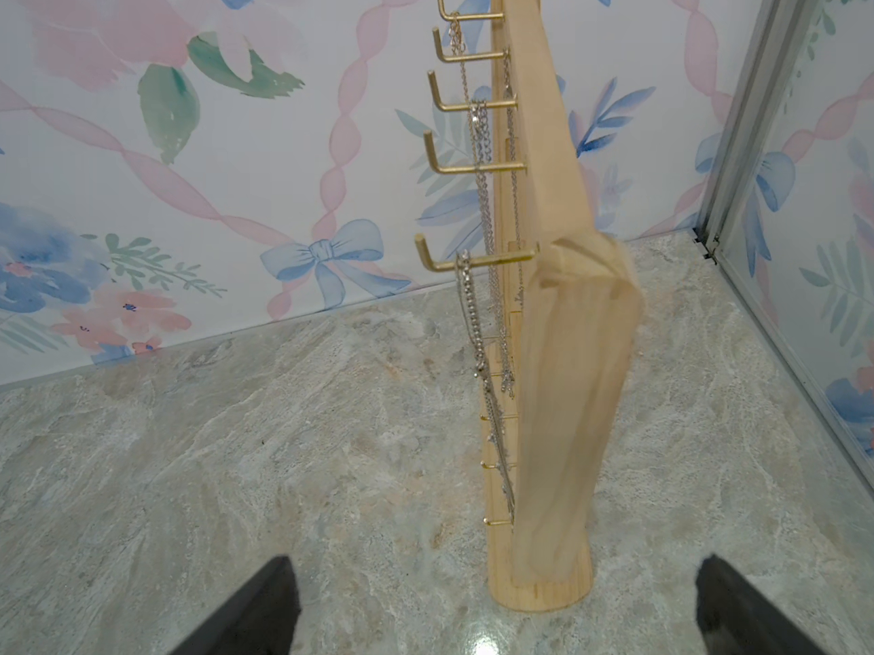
How far are the fingers' ends from the wooden jewelry stand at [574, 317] (centimetres)? Return JSON.
Answer: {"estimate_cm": 5.4}
